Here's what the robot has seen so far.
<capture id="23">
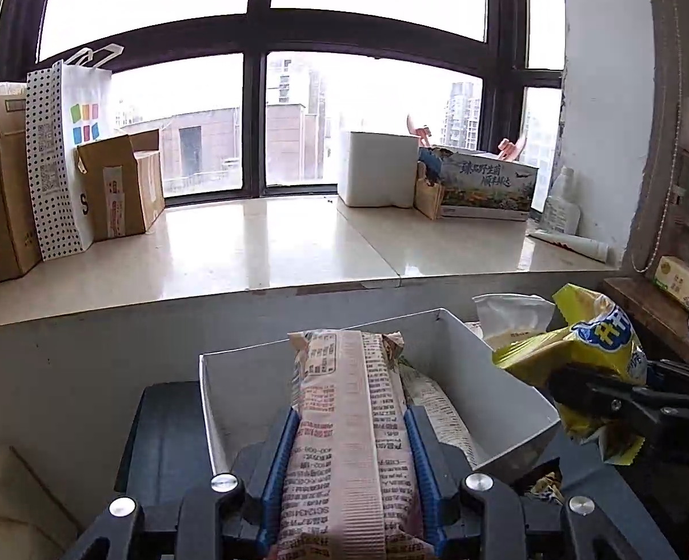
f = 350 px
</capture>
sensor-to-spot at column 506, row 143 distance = 81.2 cm
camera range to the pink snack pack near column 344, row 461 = 9.4 cm
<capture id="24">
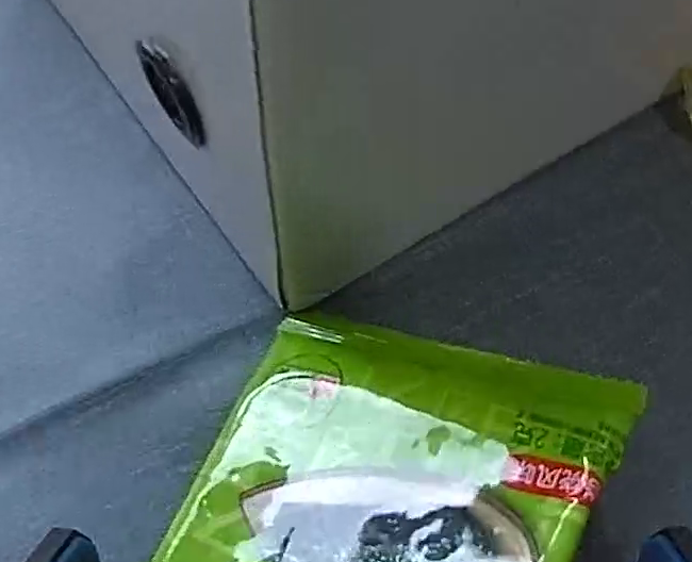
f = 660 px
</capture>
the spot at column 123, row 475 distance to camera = 13.0 cm
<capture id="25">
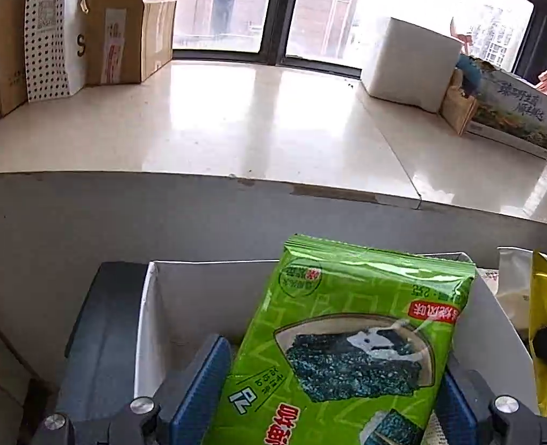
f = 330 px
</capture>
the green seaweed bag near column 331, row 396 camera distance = 8.8 cm
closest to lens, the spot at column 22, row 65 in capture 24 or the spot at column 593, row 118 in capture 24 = The spot at column 593, row 118 in capture 24
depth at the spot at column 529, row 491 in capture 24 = 9.9 cm
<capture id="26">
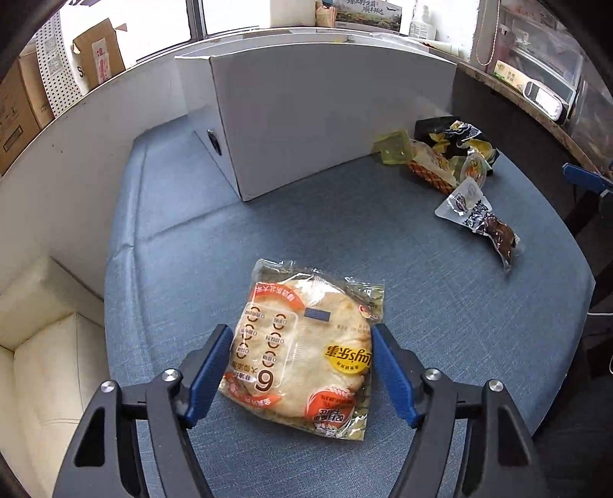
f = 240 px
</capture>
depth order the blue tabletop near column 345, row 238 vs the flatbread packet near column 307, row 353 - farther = The blue tabletop
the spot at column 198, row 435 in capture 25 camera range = 7.5 cm
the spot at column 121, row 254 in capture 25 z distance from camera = 37.9 cm
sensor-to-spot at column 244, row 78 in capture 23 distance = 77.0 cm
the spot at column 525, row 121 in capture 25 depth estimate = 55.0 cm
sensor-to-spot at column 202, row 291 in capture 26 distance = 14.5 cm
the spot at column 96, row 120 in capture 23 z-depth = 60.9 cm
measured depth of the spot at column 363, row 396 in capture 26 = 10.4 cm
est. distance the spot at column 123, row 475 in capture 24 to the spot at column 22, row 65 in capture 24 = 15.4 cm
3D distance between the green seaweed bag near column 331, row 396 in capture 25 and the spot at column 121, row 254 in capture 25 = 35.8 cm
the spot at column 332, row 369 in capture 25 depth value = 9.3 cm
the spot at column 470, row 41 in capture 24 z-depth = 11.1 cm
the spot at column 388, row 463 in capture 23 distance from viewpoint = 9.3 cm
